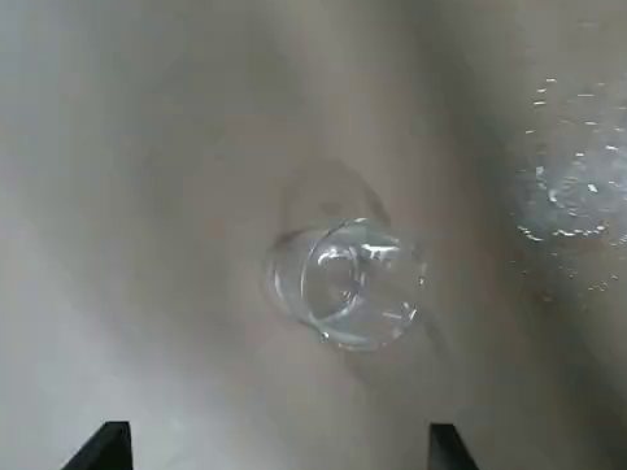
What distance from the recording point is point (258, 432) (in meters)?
0.457

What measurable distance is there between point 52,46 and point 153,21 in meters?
0.085

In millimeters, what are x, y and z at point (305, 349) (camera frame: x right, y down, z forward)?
(-7, 109, 471)

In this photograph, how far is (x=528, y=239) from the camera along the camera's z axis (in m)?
0.540

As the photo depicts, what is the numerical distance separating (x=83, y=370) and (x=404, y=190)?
0.336m

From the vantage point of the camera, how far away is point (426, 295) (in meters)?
0.507

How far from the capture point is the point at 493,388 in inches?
20.73

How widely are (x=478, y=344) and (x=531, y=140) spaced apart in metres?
0.224

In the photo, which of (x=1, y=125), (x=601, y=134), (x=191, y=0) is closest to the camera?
(x=1, y=125)

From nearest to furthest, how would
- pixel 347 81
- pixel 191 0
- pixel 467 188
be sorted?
pixel 191 0 < pixel 347 81 < pixel 467 188

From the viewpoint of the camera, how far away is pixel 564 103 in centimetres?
55.4

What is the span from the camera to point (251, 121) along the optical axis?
18.15 inches

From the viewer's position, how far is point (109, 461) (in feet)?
0.409

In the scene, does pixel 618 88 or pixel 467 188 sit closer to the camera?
pixel 467 188

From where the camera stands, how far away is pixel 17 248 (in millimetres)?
407

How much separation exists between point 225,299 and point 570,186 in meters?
0.392

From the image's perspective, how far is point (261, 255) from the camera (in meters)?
0.461

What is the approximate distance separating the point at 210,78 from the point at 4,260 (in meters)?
0.230

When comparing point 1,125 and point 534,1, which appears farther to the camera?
point 534,1

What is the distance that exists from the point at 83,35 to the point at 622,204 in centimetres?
57.7

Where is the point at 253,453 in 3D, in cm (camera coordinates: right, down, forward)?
(-5.6, 20.4, 45.5)

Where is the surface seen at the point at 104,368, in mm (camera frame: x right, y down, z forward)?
(-179, 114, 422)
